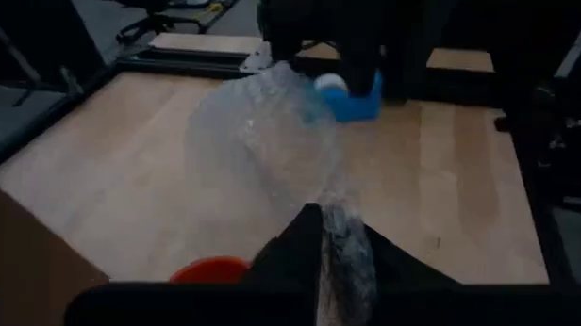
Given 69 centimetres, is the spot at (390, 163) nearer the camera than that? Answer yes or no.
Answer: Yes
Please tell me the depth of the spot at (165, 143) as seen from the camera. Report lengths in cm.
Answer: 47.5
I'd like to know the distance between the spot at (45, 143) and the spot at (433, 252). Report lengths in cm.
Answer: 59.8
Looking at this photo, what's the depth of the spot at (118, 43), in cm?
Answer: 243.2
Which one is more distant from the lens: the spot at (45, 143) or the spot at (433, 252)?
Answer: spot at (45, 143)
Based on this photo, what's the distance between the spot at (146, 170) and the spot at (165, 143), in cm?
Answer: 5.7
